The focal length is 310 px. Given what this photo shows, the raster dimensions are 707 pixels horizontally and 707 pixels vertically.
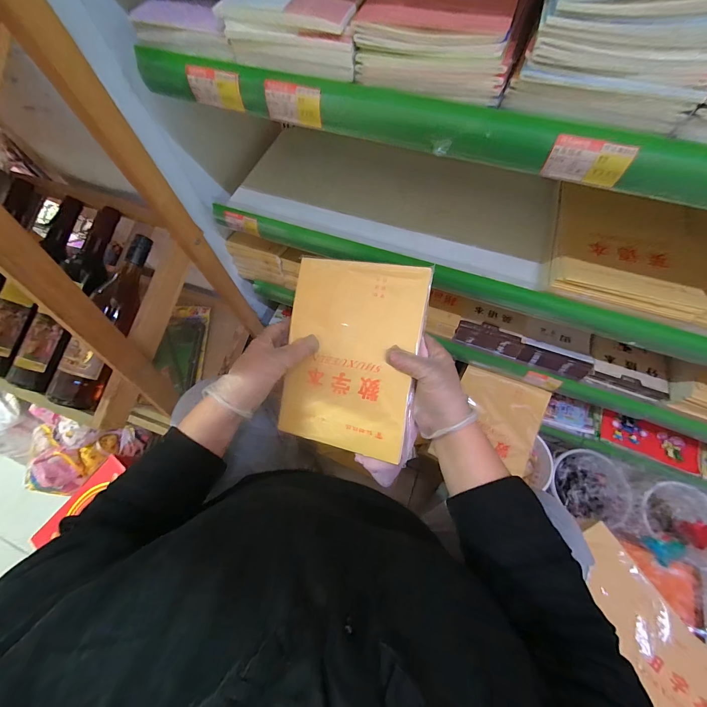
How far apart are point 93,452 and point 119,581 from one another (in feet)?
2.574

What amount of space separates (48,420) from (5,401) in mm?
152

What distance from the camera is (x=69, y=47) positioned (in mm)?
314

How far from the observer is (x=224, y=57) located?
34.6cm

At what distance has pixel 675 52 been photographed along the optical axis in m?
0.233

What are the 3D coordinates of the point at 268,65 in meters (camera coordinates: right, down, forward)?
(-0.091, -0.309, 0.334)

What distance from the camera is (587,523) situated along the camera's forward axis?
0.592 meters

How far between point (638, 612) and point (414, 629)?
58.9 cm

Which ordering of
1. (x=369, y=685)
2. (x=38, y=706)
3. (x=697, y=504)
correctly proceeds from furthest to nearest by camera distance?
(x=697, y=504)
(x=369, y=685)
(x=38, y=706)

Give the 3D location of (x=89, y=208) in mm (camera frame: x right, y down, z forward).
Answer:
(-521, -286, 614)

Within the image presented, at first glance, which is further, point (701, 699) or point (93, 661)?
point (701, 699)

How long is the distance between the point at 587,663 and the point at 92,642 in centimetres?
34.3

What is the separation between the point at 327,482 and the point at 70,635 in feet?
0.682

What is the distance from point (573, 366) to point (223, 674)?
68.6cm

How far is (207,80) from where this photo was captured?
365 millimetres

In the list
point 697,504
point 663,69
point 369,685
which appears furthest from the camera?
point 697,504

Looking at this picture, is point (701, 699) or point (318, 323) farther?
point (701, 699)

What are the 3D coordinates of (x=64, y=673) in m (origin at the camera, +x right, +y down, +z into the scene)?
(-0.142, 0.157, 0.153)

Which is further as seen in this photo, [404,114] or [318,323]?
[318,323]

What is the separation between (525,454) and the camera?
25.23 inches

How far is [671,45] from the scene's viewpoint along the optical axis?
0.756ft

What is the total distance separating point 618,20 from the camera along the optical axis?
231 mm

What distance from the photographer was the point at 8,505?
936 mm
